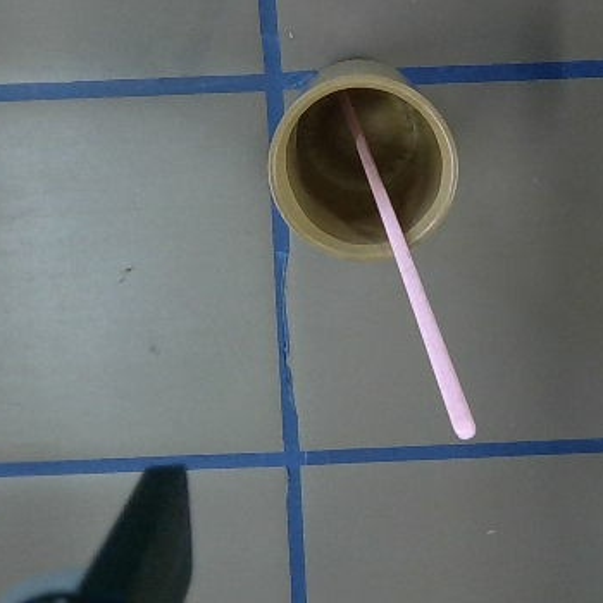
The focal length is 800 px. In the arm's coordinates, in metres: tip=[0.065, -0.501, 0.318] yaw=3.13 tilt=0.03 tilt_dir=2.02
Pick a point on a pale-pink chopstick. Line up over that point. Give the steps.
Pale-pink chopstick: pixel (447, 379)
Where the gripper would land: (389, 254)
Gap right in the image ≈ 0.015 m
Gap up in the image ≈ -0.022 m
Image right, in the arm's axes = (cos(yaw), sin(yaw)) = (cos(3.13), sin(3.13)) = (-1.000, 0.012)
Image up, in the arm's axes = (-sin(yaw), cos(yaw)) = (-0.012, -1.000)
Move = gap right × image right + gap up × image up = 0.015 × (-1.000, 0.012) + (-0.022) × (-0.012, -1.000) = (-0.015, 0.022) m
New position = tip + move = (0.065, -0.501) + (-0.015, 0.022) = (0.050, -0.479) m
Distance to move = √((-0.015)² + 0.022²) = 0.027 m
Lined up before the move (within 0.02 m)? 0.027 ≥ 0.02, so no
